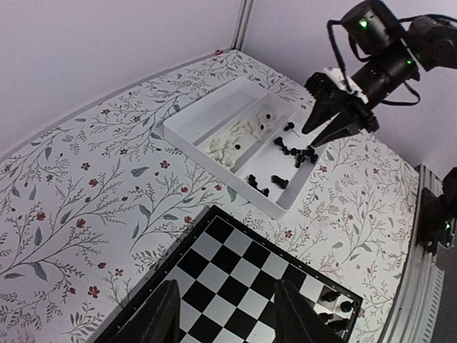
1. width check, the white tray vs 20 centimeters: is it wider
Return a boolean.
true
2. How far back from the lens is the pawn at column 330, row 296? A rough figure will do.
30 centimeters
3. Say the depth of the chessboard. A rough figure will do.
30 centimeters
